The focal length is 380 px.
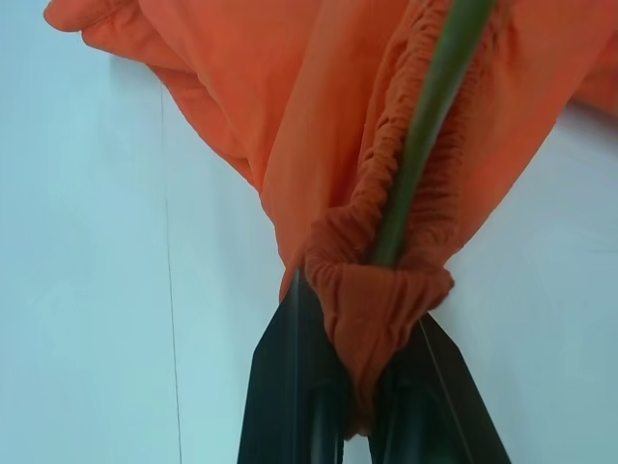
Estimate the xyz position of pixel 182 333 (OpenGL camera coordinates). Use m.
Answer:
(-0.077, -0.061, -0.233)

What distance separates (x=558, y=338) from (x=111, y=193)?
26.7 cm

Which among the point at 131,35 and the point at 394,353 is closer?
the point at 394,353

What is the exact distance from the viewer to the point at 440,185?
63 mm

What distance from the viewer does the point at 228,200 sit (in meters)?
0.22

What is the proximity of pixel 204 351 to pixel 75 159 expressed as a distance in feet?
0.55

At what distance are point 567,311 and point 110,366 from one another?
268 mm

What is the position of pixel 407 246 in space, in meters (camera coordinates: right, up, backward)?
(0.016, -0.002, -0.063)

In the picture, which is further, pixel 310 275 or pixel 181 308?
pixel 181 308

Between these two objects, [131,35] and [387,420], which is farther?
[131,35]

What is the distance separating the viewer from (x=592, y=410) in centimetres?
15.0

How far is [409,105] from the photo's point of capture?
6.2cm

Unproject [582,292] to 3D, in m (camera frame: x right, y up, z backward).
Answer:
(0.109, -0.023, -0.152)

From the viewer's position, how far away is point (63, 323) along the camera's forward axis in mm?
276

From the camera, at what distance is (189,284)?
9.09 inches

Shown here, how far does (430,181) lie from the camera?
6.4 centimetres

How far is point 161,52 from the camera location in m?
0.20

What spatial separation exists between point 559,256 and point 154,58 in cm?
21.9

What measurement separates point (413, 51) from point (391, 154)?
0.059ft

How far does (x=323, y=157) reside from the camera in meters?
0.09

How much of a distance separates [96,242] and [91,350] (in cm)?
7.6
